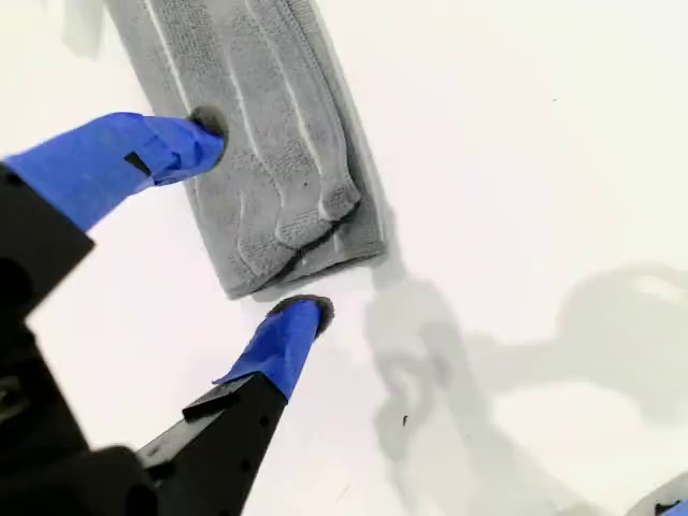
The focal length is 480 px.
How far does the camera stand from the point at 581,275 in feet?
0.46

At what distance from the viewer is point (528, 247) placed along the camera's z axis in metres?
0.14

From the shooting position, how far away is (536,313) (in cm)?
14.7

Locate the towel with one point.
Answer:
(269, 160)

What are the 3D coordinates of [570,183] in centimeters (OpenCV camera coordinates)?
(6.2, -2.1, 13.6)

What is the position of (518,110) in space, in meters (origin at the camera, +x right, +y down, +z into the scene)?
(0.049, -0.042, 0.139)

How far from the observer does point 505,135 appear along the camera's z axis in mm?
142

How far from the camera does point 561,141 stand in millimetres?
135

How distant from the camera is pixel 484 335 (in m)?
0.16

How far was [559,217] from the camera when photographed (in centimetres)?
13.9

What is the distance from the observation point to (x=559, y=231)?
0.14m
